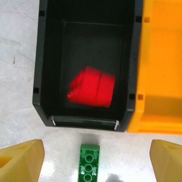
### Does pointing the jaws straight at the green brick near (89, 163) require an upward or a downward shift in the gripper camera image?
Should be down.

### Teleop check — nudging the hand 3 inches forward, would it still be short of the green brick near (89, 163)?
Yes

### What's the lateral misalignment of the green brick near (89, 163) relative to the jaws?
Something like 0.4 inches left.

